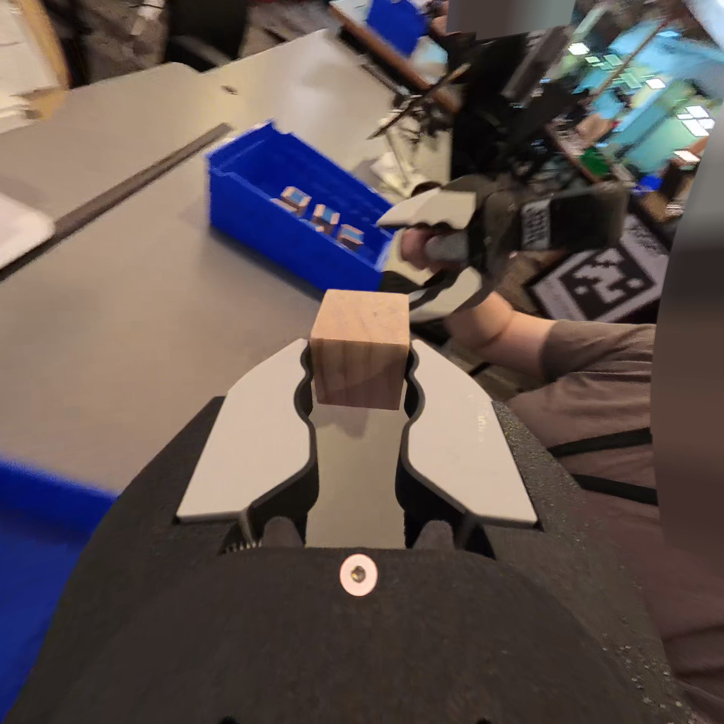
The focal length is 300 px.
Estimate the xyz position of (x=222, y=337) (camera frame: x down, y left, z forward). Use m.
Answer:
(-0.032, 0.180, 0.392)

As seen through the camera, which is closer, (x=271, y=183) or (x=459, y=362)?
(x=271, y=183)

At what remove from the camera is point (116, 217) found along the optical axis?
40.4 cm

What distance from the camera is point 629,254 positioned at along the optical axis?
0.706m

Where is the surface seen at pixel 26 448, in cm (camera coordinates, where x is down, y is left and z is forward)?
(7.3, 28.2, 25.5)

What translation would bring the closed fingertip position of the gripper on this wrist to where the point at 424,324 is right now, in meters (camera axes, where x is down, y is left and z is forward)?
(-0.063, -0.120, 0.437)

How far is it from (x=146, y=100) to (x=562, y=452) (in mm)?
875

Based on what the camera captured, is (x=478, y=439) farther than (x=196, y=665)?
Yes

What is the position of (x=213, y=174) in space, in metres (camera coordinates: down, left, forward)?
(-0.250, 0.197, 0.404)

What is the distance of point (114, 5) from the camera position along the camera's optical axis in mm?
1923

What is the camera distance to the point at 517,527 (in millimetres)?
61

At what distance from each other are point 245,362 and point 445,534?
372 millimetres

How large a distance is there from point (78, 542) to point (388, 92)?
1.876m

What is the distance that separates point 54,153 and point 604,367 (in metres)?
0.787

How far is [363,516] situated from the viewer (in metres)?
0.365

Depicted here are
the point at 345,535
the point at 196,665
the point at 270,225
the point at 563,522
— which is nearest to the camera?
the point at 196,665

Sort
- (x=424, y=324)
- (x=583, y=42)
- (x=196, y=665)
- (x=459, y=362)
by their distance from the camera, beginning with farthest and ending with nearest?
(x=583, y=42), (x=459, y=362), (x=424, y=324), (x=196, y=665)

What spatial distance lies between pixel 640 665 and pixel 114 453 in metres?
0.361

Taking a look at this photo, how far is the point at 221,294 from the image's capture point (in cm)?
42.3

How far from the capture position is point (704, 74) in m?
4.273

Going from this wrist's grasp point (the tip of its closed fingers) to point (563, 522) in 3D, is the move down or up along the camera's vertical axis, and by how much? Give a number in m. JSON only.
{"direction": "down", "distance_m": 0.041}

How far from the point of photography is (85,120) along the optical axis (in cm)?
46.1

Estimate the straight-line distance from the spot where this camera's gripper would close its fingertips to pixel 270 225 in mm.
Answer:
379

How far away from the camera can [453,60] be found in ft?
5.314

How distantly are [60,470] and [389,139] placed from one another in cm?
102.5

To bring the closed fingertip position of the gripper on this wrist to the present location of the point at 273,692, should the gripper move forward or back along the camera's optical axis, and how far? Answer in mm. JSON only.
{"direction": "back", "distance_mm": 106}

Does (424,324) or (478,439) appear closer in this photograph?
(478,439)
